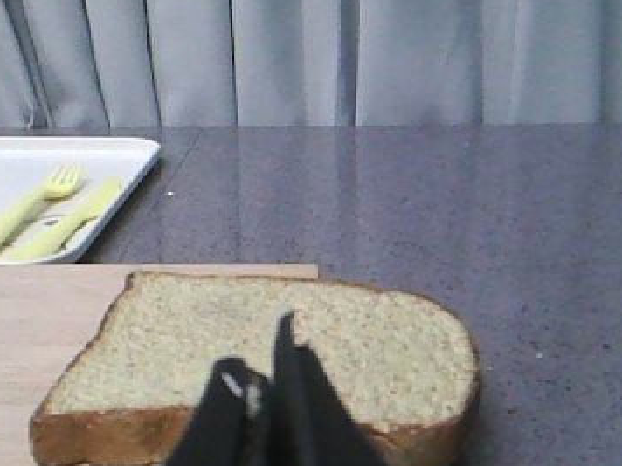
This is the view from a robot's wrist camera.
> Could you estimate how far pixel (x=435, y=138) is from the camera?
0.729 m
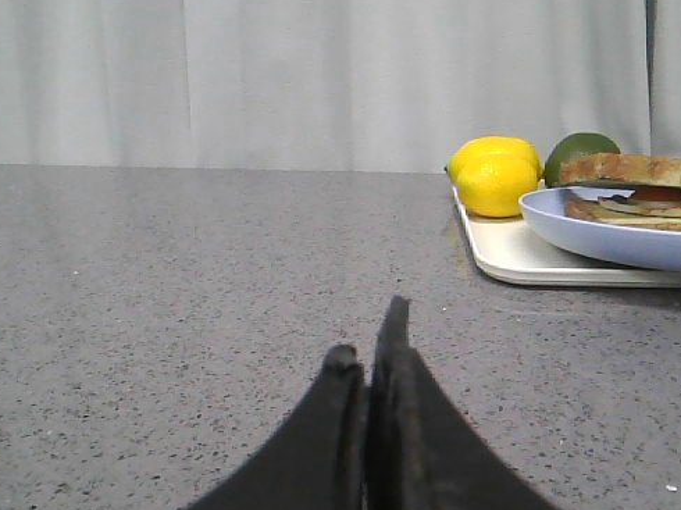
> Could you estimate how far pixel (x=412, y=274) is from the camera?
0.472 m
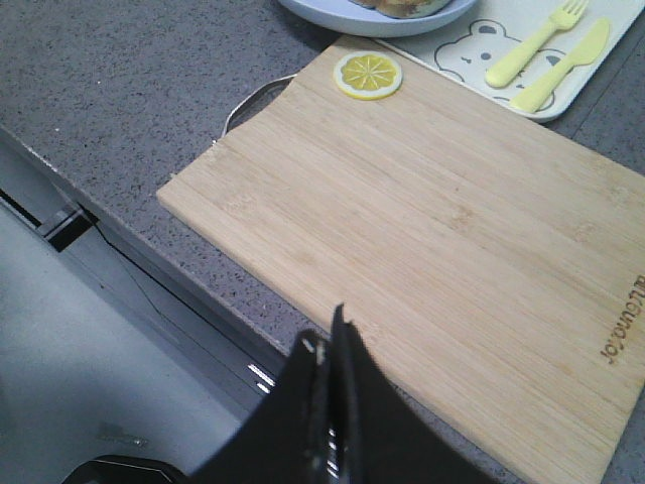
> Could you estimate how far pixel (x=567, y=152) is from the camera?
0.384 m
